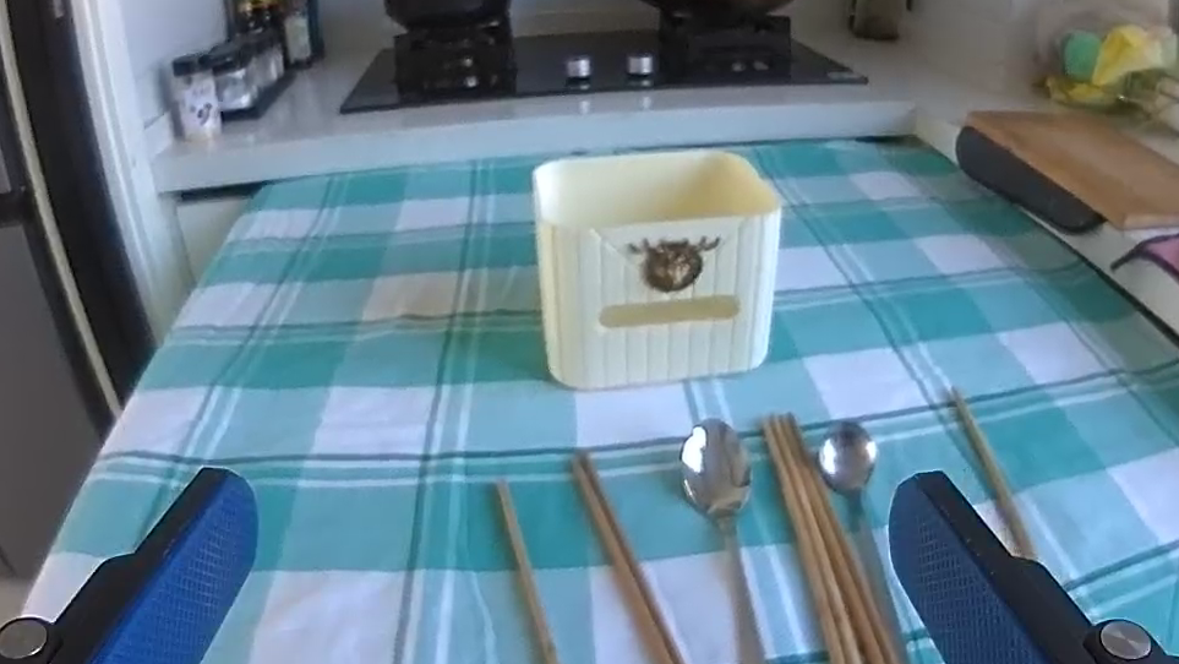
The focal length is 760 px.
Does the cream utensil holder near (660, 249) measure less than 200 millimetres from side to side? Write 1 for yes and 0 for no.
1
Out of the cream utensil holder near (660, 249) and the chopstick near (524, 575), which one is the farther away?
the cream utensil holder
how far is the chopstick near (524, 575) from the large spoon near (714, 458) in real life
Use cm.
13.0 centimetres
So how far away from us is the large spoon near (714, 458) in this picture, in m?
0.428 metres
